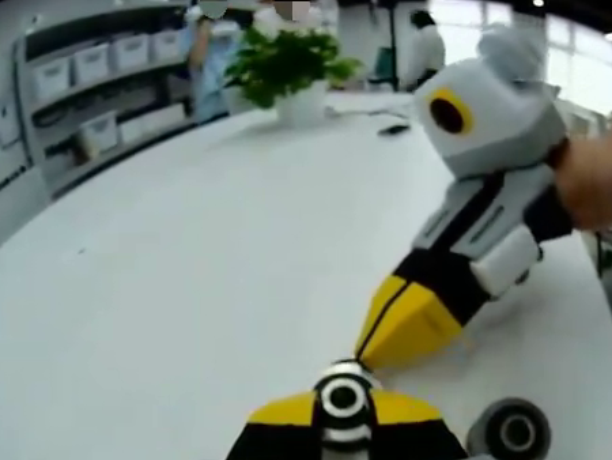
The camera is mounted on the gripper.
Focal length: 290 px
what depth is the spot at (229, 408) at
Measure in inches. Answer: 5.1 inches.
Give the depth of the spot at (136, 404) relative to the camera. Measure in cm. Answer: 13.2 centimetres.
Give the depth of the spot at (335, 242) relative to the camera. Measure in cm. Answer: 25.3 centimetres.
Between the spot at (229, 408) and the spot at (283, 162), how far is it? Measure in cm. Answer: 41.1 centimetres.
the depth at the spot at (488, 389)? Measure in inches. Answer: 4.5 inches.
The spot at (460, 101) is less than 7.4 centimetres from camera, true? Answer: No.
